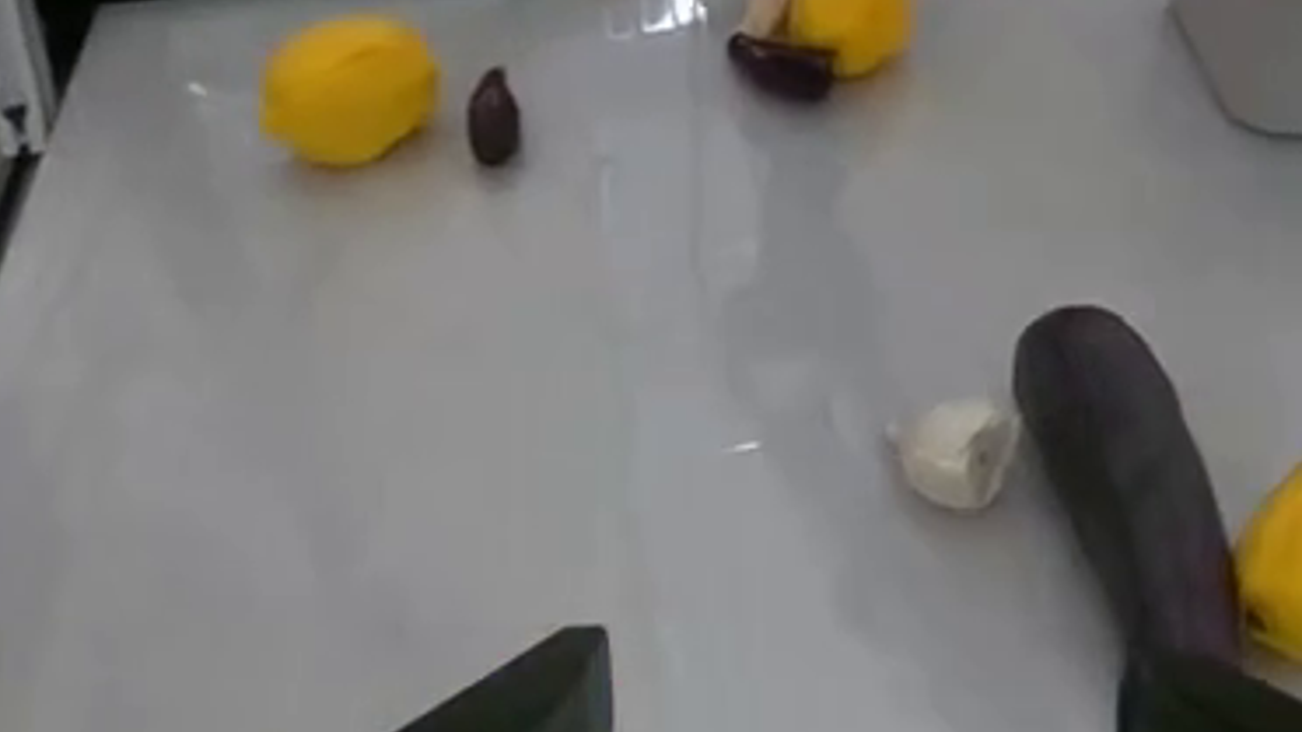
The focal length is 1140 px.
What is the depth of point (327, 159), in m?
0.434
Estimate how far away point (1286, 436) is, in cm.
34.8
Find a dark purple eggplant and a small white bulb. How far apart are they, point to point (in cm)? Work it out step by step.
Dark purple eggplant: at (1100, 411), depth ≈ 30.8 cm
Small white bulb: at (960, 439), depth ≈ 31.5 cm
Offset across the image ≈ 3.8 cm
Depth offset = 31.5 − 30.8 = 0.7 cm
Straight-line distance = √(offset across the image² + depth offset²) = √(3.8² + 0.7²) = 3.9 cm
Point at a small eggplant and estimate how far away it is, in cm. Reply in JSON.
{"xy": [495, 113], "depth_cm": 43.5}
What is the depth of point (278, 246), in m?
0.418
